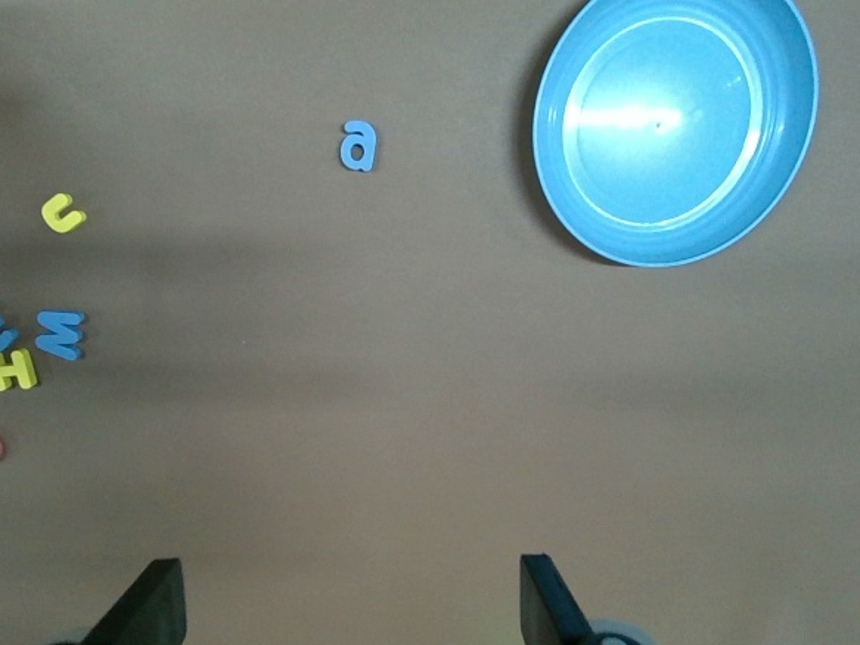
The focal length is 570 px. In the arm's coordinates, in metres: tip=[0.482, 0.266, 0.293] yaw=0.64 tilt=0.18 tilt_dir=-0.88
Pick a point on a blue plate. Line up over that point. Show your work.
Blue plate: at (677, 104)
Where the gripper would land: (369, 320)
Gap right in the image ≈ 0.221 m
Gap up in the image ≈ 0.157 m
Image right, in the arm's axes = (cos(yaw), sin(yaw)) = (cos(0.64), sin(0.64)) = (0.802, 0.597)
Image up, in the arm's axes = (-sin(yaw), cos(yaw)) = (-0.597, 0.802)
Move = gap right * image right + gap up * image up = 0.221 * (0.802, 0.597) + 0.157 * (-0.597, 0.802) = (0.084, 0.258) m
Goal = tip + move = (0.482, 0.266) + (0.084, 0.258) = (0.566, 0.524) m
Distance to move = sqrt(0.084^2 + 0.258^2) = 0.271 m
Lined up before moving (within 0.02 m)? 0.271 >= 0.02, so no
